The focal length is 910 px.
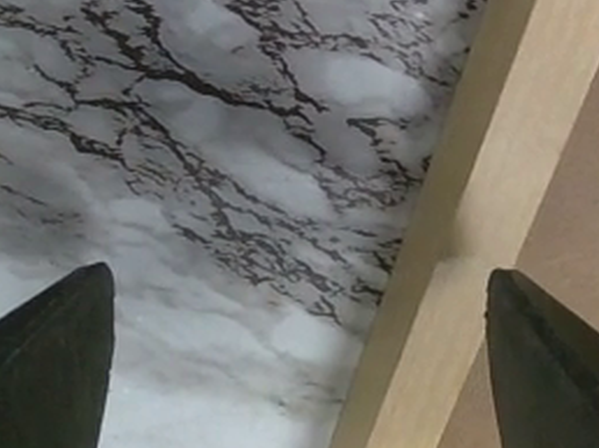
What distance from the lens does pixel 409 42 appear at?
15.0cm

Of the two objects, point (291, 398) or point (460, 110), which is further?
point (291, 398)

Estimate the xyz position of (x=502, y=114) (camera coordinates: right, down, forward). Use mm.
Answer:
(33, -18, 146)

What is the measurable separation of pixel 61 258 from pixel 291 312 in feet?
0.14

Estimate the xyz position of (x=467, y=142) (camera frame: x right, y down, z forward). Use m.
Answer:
(0.029, -0.014, 0.153)

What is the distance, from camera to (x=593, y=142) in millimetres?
160

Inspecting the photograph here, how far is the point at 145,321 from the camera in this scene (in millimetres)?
171

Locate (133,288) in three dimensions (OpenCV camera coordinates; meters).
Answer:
(-0.030, 0.012, 0.167)

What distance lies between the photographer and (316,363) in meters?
0.18

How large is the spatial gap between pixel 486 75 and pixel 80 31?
65mm

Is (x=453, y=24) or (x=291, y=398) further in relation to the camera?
(x=291, y=398)

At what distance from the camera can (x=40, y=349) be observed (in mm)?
114

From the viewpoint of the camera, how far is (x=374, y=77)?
0.500ft

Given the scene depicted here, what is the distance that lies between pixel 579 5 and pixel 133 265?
88mm

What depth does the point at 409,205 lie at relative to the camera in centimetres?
16.9

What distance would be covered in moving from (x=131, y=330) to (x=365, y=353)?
4.7 cm

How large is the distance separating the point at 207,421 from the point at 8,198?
64mm

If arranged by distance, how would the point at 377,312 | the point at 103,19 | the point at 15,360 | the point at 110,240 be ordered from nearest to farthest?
the point at 15,360 < the point at 103,19 < the point at 110,240 < the point at 377,312

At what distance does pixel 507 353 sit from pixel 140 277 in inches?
2.70

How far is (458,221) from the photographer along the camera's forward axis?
156 millimetres

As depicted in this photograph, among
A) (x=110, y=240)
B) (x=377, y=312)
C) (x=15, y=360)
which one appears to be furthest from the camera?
(x=377, y=312)

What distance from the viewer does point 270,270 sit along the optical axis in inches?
6.71

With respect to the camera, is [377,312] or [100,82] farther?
[377,312]
